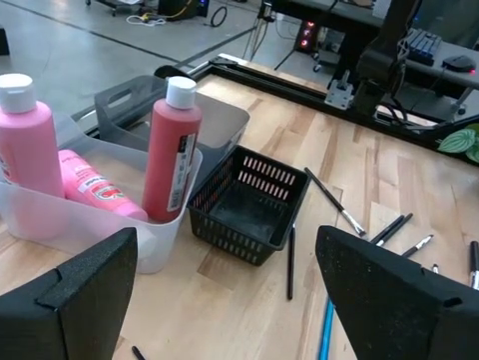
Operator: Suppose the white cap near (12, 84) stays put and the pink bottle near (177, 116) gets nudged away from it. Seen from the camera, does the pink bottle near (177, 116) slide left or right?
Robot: right
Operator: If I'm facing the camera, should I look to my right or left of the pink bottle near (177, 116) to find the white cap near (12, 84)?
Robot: right
